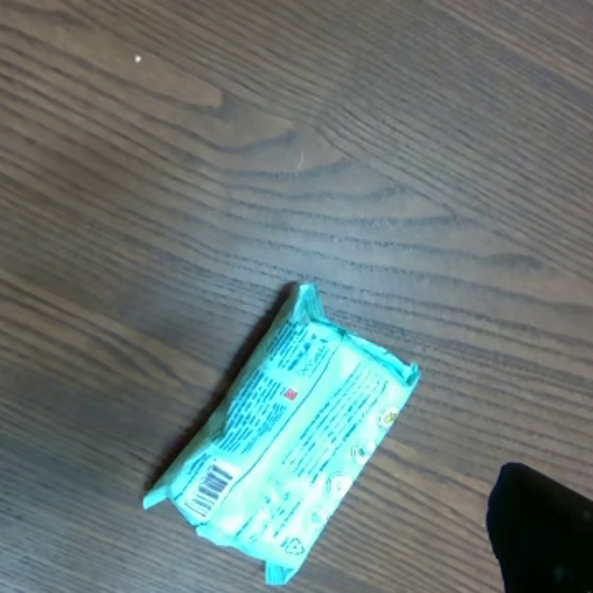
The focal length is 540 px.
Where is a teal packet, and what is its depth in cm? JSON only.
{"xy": [256, 483], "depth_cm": 24.6}
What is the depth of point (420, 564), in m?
0.280
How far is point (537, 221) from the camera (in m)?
0.281
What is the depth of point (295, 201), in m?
0.266
